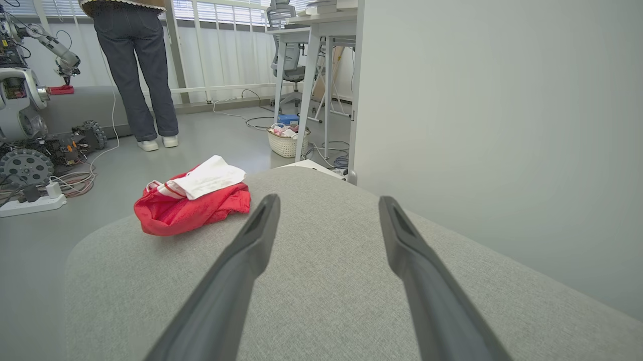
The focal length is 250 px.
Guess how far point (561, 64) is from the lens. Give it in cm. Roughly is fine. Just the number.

38

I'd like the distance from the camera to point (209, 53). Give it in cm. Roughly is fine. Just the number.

257

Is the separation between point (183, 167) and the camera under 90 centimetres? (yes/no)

no

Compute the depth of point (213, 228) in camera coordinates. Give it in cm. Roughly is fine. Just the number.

40

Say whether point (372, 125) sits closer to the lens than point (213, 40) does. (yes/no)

yes

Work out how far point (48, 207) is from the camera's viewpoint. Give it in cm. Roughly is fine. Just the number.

106

